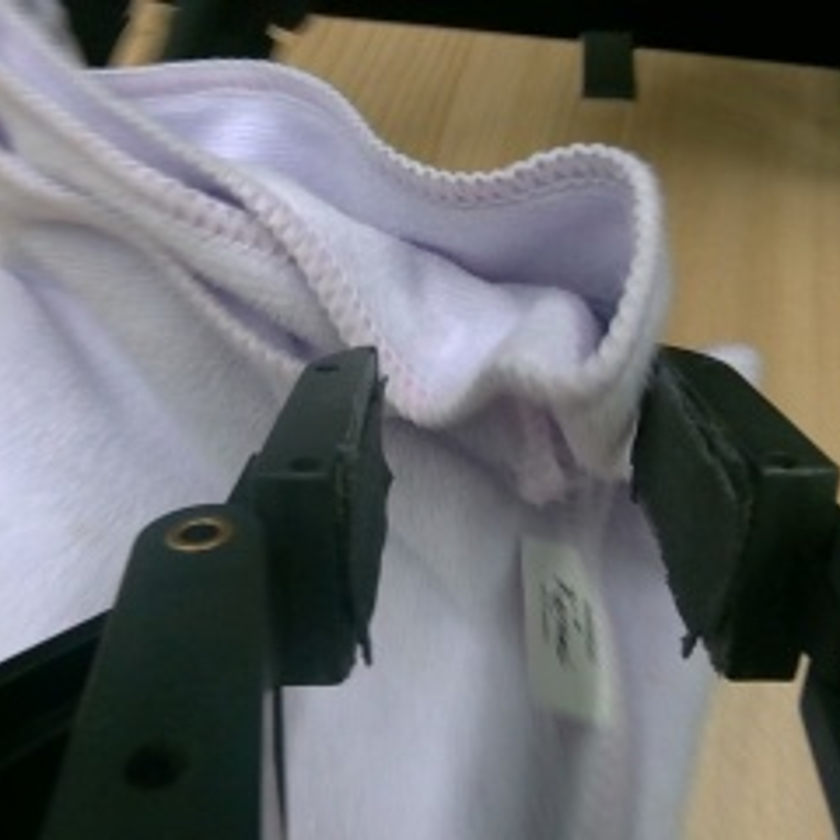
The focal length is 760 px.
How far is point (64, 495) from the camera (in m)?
0.18
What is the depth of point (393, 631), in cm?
17.2
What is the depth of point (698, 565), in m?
0.09
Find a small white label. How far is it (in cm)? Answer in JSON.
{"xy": [565, 628], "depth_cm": 16.6}
